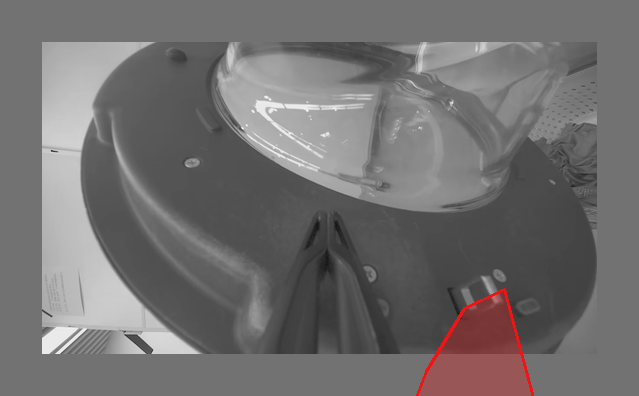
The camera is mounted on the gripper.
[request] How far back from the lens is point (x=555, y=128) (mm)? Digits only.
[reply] 342
